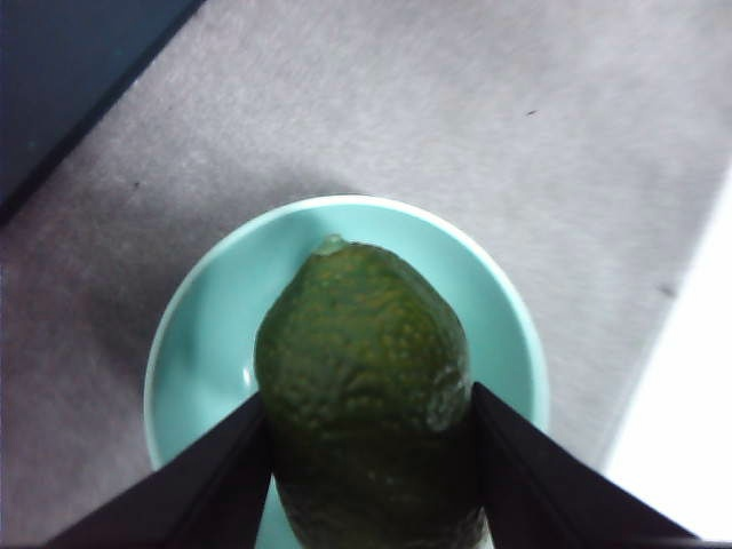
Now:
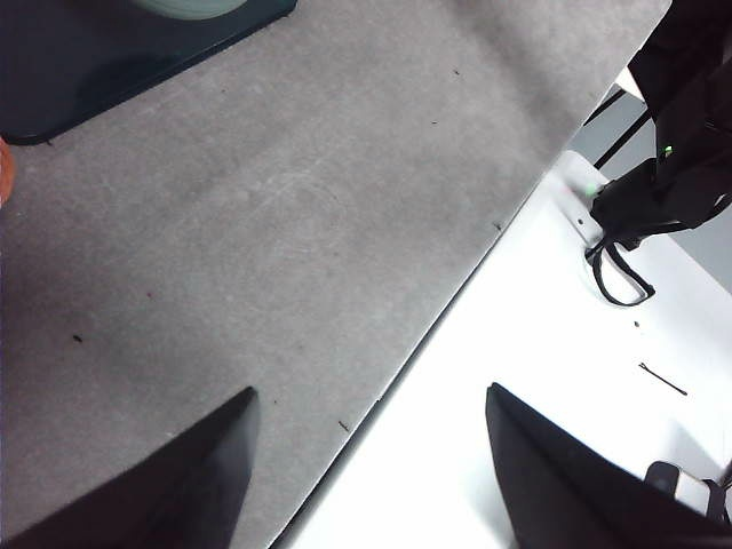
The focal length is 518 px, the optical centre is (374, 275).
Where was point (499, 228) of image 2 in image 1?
[667, 292]
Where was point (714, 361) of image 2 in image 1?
out of view
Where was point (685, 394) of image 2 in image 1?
out of view
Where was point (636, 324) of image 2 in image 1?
out of view
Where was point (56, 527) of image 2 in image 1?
on the gripper
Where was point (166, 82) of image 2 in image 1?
[33, 203]
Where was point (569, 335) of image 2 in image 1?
out of view
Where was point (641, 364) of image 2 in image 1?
out of view
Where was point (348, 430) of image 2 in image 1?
out of view
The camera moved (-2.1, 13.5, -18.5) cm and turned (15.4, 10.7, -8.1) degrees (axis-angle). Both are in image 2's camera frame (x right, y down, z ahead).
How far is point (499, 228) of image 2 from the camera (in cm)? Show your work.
Match in image 1: (667, 292)
Lens distortion: small
Corrected for the turn = (667, 292) rotated by (-15.4, -10.7, 8.1) degrees = (547, 463)
Shift in y = 463 - 228 = 235 px
Pixels from centre = 463 - 275 = 188 px
Depth = (focal length * move down - pixels from centre * move ahead) / shift = (518 * 13.5 - 188 * (-18.5)) / 235 = (6993 - (-3478)) / 235 = 10471 / 235 = 44.6 cm
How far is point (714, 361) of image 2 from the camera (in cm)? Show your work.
Match in image 1: out of view, so can't triangulate
Depth by eye ≈ 50.2 cm
